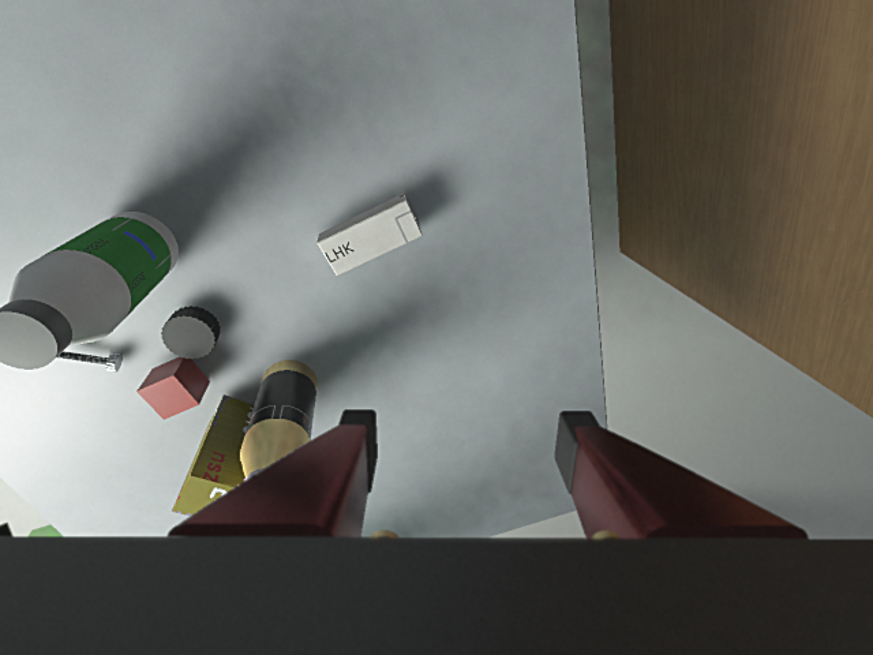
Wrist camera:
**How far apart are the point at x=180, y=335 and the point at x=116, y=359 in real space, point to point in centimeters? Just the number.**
6

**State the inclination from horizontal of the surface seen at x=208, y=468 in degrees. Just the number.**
90

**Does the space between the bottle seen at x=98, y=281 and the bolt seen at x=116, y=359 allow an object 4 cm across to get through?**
Yes

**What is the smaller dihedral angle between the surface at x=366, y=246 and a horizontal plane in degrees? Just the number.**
0

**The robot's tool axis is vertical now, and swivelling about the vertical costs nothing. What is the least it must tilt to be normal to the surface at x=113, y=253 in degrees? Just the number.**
90

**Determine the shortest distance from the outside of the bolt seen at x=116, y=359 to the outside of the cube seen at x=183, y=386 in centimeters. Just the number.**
2

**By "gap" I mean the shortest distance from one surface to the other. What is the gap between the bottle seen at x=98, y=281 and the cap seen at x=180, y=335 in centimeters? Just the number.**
3

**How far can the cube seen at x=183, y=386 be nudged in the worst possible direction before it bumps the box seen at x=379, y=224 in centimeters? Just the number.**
14

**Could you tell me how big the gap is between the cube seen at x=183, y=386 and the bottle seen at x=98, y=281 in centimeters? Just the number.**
7

